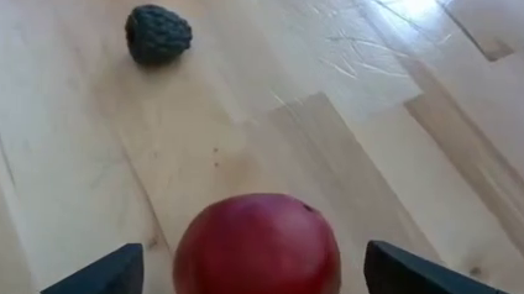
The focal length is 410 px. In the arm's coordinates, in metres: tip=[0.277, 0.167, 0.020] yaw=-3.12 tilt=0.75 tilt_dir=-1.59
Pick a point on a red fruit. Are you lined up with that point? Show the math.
Red fruit: pixel (257, 276)
Going straight down, the gripper lands at: (265, 263)
Error right in the image ≈ -0.003 m
Error up in the image ≈ -0.006 m
Image right, in the arm's axes = (cos(yaw), sin(yaw)) = (cos(-3.12), sin(-3.12)) = (-1.000, -0.022)
Image up, in the arm's axes = (-sin(yaw), cos(yaw)) = (0.022, -1.000)
Move = error right × image right + error up × image up = -0.003 × (-1.000, -0.022) + (-0.006) × (0.022, -1.000) = (0.003, 0.006) m
Target = tip + move = (0.277, 0.167) + (0.003, 0.006) = (0.280, 0.173) m
Distance to move = √(0.003² + 0.006²) = 0.007 m
Lined up (within 0.02 m)? 0.007 < 0.02, so yes
